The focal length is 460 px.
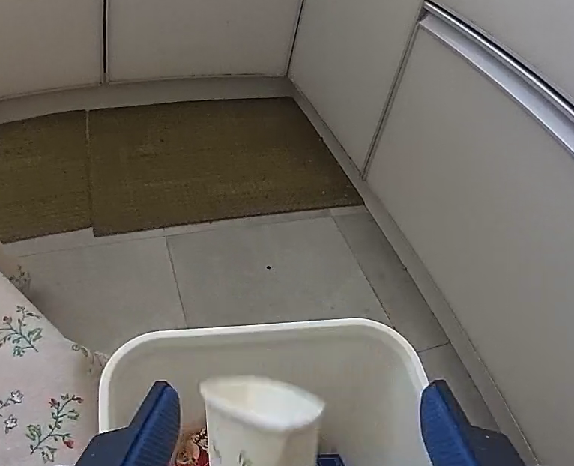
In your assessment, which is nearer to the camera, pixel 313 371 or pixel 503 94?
pixel 313 371

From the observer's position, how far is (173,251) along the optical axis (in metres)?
0.704

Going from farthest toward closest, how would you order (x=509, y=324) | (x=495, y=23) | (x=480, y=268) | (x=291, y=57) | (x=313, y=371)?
(x=291, y=57), (x=480, y=268), (x=509, y=324), (x=495, y=23), (x=313, y=371)

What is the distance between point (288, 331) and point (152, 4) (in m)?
0.746

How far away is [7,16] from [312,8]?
23.61 inches

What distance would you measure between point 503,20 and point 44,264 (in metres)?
0.703

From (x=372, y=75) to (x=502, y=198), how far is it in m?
0.322

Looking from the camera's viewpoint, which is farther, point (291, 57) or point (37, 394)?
point (291, 57)

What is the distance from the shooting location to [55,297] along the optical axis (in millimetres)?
604

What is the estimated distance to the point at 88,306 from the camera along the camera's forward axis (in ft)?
1.989

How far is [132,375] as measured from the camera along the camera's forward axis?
28.8 centimetres

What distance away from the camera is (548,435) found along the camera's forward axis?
17.02 inches

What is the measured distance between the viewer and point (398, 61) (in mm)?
637

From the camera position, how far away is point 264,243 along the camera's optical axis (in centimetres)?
75.1

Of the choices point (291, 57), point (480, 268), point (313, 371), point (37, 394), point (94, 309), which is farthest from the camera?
point (291, 57)

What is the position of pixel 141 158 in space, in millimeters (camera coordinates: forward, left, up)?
(849, 278, 146)

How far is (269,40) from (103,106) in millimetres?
385

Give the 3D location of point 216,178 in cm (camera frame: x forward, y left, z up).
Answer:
(84.2, 13.0, 10.1)

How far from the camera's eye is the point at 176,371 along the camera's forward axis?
31.1 cm

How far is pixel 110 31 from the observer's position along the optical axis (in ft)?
2.625

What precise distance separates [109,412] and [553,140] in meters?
0.457

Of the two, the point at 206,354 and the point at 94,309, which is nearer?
the point at 206,354

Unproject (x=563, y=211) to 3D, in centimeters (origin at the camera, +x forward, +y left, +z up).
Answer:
(40.9, -27.8, 2.7)
